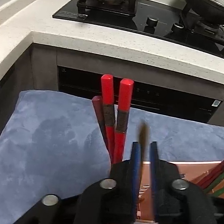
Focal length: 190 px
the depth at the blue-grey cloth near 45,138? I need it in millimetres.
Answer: 348 mm
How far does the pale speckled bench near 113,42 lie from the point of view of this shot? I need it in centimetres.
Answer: 50.2 cm
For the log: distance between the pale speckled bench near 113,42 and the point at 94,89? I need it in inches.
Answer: 7.7 in
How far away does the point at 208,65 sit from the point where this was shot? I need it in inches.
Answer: 20.3 in
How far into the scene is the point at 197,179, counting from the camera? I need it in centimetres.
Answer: 21.8 cm
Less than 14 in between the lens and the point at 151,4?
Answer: no
